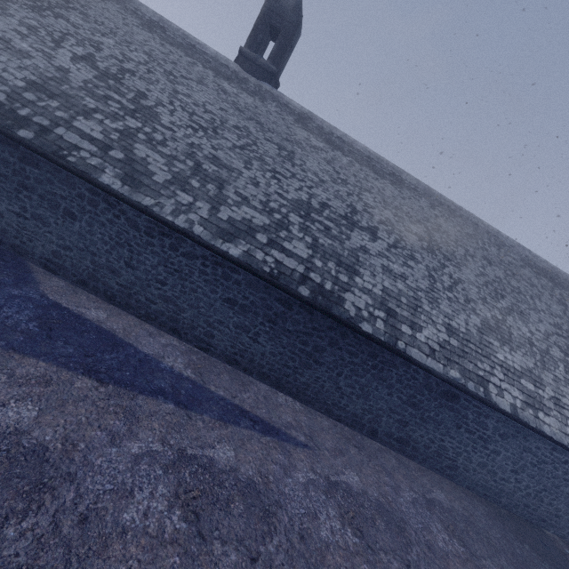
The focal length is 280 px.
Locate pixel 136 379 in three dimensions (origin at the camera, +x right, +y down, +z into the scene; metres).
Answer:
(-3.11, 1.99, 5.97)

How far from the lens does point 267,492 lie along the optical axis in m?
5.20

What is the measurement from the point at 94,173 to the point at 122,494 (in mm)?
6980

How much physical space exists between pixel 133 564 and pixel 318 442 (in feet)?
15.7

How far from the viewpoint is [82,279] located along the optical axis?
7.78 meters

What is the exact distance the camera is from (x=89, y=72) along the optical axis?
885cm

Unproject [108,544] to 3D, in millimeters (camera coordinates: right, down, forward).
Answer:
(-2121, 3126, 3420)

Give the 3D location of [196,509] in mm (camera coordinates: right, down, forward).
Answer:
(-1334, 3398, 4289)

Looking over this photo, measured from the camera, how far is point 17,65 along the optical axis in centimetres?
790

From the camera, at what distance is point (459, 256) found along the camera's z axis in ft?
37.6

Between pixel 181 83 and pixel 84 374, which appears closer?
pixel 84 374

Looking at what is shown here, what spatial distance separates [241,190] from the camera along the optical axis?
347 inches

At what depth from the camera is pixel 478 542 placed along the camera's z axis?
705 cm

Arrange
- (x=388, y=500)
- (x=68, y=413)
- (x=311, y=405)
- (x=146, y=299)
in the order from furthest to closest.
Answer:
(x=311, y=405) → (x=146, y=299) → (x=388, y=500) → (x=68, y=413)

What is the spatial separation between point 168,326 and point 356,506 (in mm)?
6290

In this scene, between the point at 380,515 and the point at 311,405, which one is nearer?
the point at 380,515

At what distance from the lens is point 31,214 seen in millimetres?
7422

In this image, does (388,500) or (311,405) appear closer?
(388,500)

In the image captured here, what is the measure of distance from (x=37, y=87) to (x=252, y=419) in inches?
415

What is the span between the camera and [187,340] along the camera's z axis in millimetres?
8125

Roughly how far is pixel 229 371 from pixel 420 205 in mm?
10539

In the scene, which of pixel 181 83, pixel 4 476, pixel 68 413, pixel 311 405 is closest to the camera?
pixel 4 476

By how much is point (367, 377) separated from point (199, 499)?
5437mm
